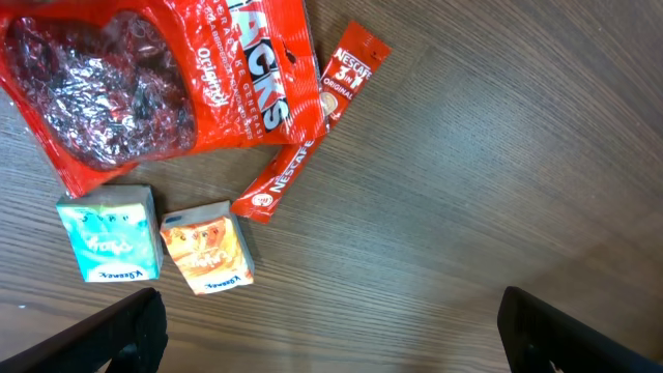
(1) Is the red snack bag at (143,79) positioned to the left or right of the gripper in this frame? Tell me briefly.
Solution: My answer: left.
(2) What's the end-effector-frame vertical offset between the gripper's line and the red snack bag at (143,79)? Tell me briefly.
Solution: Go 1.9 inches up.
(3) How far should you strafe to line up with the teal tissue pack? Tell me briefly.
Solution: I'd say 5.7 inches to the left.
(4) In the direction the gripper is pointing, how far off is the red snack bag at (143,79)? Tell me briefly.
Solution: 3.9 inches or so.
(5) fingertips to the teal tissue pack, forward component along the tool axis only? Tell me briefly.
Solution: Something like 4.5 inches.
